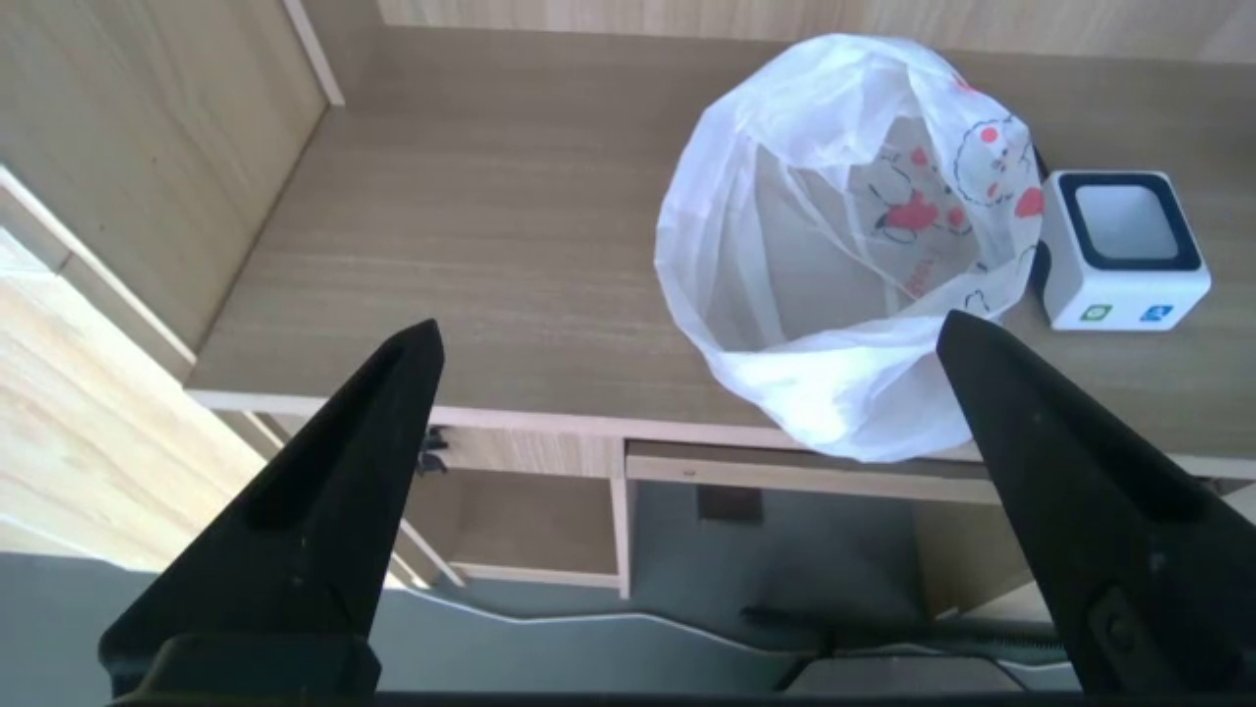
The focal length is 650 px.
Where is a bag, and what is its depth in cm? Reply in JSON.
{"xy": [862, 234], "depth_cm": 53.0}
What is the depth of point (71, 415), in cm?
53.1
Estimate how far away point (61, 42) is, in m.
0.355
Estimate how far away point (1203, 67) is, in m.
0.667
